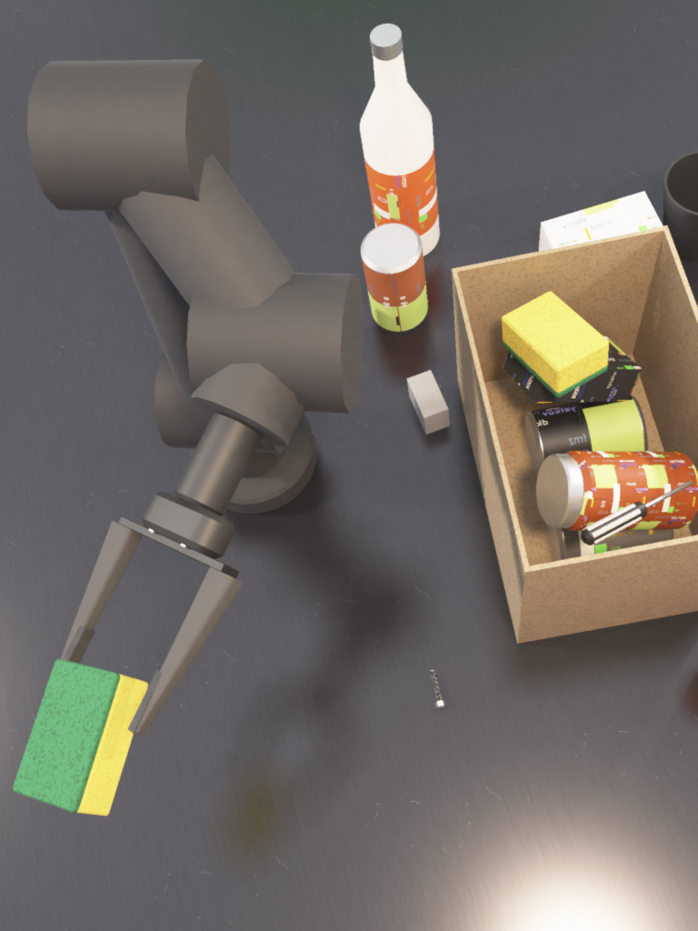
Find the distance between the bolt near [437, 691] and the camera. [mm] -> 964
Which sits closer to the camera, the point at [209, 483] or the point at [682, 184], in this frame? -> point at [209, 483]
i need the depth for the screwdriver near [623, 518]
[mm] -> 839
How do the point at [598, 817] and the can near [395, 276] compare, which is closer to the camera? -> point at [598, 817]
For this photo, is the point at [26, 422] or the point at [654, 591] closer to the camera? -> point at [654, 591]
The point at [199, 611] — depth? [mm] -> 682
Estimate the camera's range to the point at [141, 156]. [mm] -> 666
